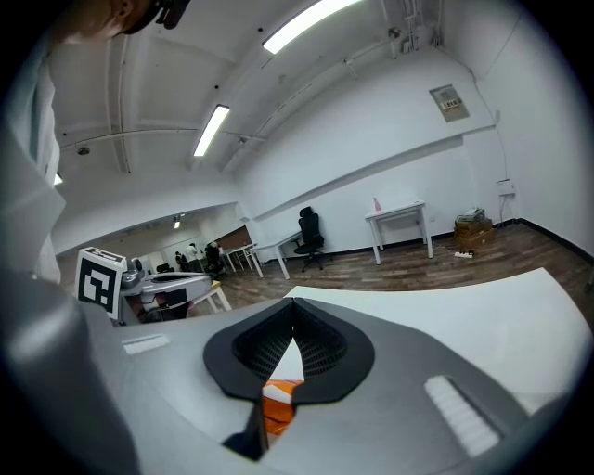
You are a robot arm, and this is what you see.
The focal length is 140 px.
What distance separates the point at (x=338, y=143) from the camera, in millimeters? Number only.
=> 1888
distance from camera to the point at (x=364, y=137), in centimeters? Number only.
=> 165.0
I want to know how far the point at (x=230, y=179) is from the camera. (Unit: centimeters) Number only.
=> 346.7
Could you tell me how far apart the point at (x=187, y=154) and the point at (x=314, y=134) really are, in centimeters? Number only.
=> 266.3
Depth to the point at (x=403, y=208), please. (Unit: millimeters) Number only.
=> 1339
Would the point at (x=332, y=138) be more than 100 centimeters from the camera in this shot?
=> yep
